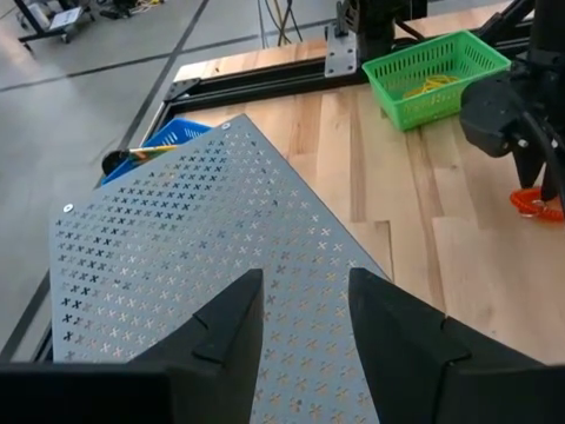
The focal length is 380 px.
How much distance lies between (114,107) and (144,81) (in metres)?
0.329

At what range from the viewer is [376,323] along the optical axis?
8.5 cm

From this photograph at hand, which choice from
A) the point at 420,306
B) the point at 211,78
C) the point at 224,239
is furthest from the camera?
the point at 211,78

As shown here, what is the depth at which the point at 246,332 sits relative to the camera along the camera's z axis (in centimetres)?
7.3

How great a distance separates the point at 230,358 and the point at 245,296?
0.082 ft

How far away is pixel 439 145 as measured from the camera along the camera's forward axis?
0.474m

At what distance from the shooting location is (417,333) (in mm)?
68

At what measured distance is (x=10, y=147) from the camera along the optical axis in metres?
2.829

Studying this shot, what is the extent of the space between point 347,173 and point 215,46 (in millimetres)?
2902

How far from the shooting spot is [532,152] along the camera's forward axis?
34.6 centimetres

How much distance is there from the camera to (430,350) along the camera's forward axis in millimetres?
64

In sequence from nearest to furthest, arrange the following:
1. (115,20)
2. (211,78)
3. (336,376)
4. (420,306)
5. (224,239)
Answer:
(420,306)
(336,376)
(224,239)
(211,78)
(115,20)

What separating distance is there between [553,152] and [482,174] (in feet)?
0.441

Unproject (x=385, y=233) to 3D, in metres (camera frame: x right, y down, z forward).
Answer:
(0.109, 0.023, 0.408)

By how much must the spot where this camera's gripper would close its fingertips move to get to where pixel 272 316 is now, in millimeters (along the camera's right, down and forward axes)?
(-14, 40, 112)

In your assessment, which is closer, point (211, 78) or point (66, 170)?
point (211, 78)

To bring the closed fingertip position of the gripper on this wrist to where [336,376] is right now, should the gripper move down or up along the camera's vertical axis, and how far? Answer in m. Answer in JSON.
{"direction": "down", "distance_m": 0.062}

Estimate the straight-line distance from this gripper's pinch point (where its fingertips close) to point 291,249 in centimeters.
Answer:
14.0

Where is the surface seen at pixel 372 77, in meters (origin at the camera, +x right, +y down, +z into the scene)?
(0.120, -0.180, 0.512)

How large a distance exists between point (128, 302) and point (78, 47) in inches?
175.14

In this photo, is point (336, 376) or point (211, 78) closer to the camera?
point (336, 376)

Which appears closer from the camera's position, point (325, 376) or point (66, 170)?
point (325, 376)

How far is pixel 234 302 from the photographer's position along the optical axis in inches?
3.20

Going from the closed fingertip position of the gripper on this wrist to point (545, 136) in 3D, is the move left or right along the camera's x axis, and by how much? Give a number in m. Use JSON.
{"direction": "right", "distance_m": 0.195}

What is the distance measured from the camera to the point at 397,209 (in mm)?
426

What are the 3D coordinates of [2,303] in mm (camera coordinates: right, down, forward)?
(-1368, 446, 1812)

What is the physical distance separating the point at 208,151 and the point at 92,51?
4.074m
